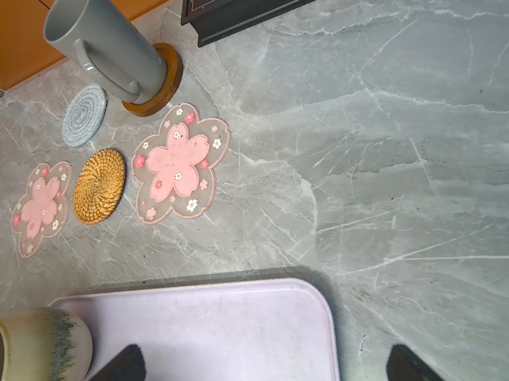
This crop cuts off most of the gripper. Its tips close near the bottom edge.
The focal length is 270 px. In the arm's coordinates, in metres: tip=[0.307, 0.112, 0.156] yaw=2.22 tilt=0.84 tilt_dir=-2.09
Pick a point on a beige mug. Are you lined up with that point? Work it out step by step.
Beige mug: pixel (21, 366)
Spot straight below the gripper: (337, 323)
Gap right in the picture ≈ -0.267 m
Gap up in the picture ≈ -0.039 m
Picture right, in the arm's axes = (cos(yaw), sin(yaw)) = (cos(2.22), sin(2.22)) = (-0.605, 0.797)
Picture up, in the arm's axes = (-sin(yaw), cos(yaw)) = (-0.797, -0.605)
Move = gap right × picture right + gap up × picture up = -0.267 × (-0.605, 0.797) + (-0.039) × (-0.797, -0.605) = (0.193, -0.189) m
Goal = tip + move = (0.307, 0.112) + (0.193, -0.189) = (0.500, -0.077) m
Length of the move = √(0.193² + (-0.189)²) = 0.270 m
Lined up (within 0.02 m)? 0.270 ≥ 0.02, so no
